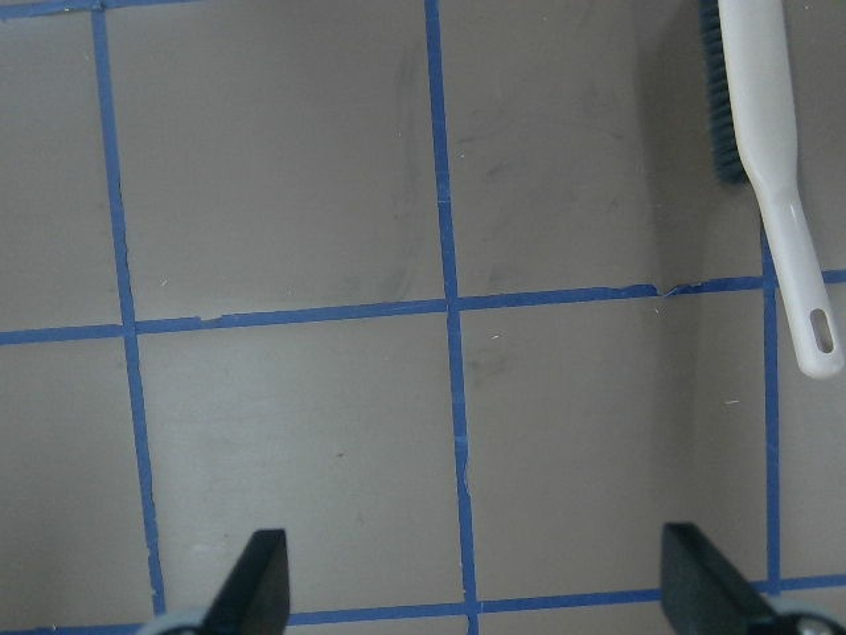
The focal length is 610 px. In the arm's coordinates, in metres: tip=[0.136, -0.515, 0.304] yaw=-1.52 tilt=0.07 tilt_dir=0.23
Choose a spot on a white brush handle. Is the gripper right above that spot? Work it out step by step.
White brush handle: at (750, 23)
Spot straight below the gripper: (448, 384)
Gap right in the image ≈ 0.196 m
Gap up in the image ≈ 0.240 m
Image right, in the arm's axes = (cos(yaw), sin(yaw)) = (cos(-1.52), sin(-1.52)) = (0.051, -0.999)
Image up, in the arm's axes = (-sin(yaw), cos(yaw)) = (0.999, 0.051)
Move = gap right × image right + gap up × image up = 0.196 × (0.051, -0.999) + 0.240 × (0.999, 0.051) = (0.250, -0.184) m
New position = tip + move = (0.136, -0.515) + (0.250, -0.184) = (0.386, -0.699) m
Distance to move = √(0.250² + (-0.184)²) = 0.310 m
Lined up (within 0.02 m)? 0.310 ≥ 0.02, so no
